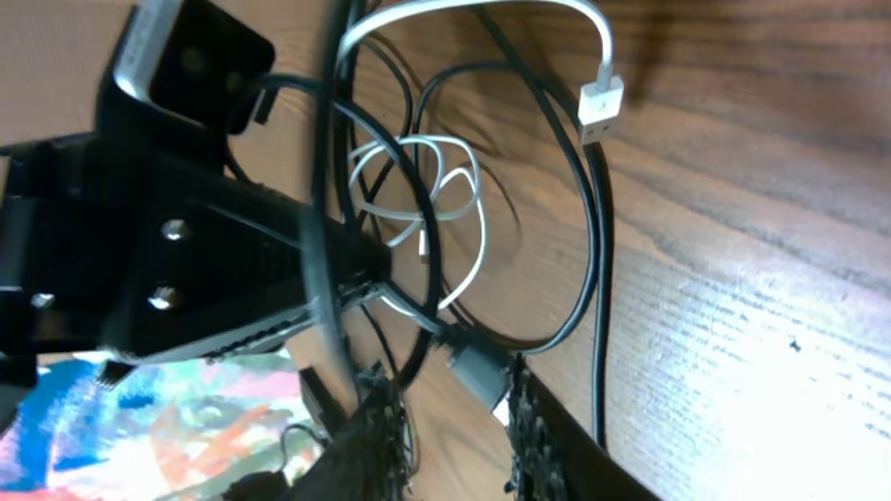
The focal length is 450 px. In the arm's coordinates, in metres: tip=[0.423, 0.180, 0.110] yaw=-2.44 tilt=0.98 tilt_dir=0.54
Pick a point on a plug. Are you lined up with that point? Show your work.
Plug: at (602, 96)
Spot straight below the gripper: (719, 294)
Error right in the image ≈ -0.050 m
Error up in the image ≈ 0.067 m
Image right, in the arm's axes = (cos(yaw), sin(yaw)) = (cos(-2.44), sin(-2.44)) = (-0.764, -0.645)
Image up, in the arm's axes = (-sin(yaw), cos(yaw)) = (0.645, -0.764)
Move = error right · image right + error up · image up = -0.050 · (-0.764, -0.645) + 0.067 · (0.645, -0.764) = (0.081, -0.019) m
Goal = tip + move = (0.423, 0.180) + (0.081, -0.019) = (0.504, 0.161) m
Distance to move = √(0.081² + (-0.019)²) = 0.083 m
Lined up (within 0.02 m)? 0.083 ≥ 0.02, so no
